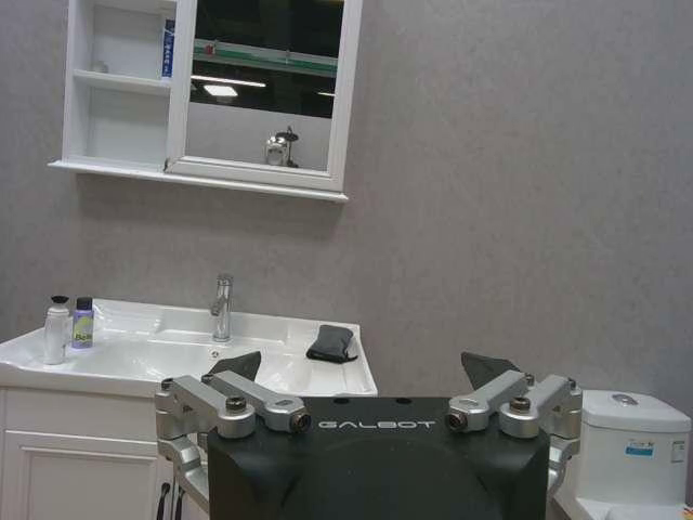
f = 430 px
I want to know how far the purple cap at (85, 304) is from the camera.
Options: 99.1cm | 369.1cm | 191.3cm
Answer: 99.1cm
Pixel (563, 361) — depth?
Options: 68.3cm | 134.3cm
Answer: 134.3cm
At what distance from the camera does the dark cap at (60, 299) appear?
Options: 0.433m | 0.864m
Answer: 0.864m
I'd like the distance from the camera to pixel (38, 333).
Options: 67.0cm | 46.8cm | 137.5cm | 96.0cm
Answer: 96.0cm
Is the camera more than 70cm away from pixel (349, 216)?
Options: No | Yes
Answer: Yes
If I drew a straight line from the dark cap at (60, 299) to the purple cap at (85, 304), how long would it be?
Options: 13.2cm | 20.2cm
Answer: 13.2cm
